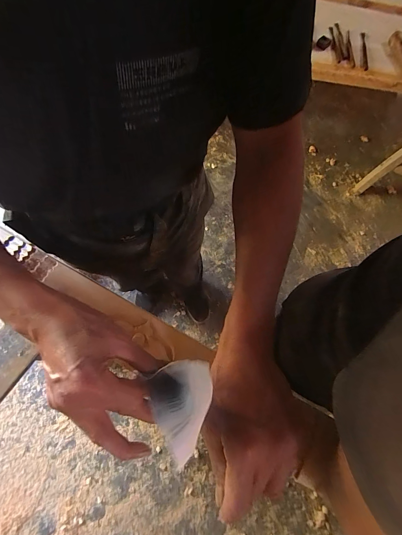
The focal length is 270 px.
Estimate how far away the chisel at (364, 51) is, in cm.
123.4
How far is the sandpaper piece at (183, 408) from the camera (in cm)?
23.1
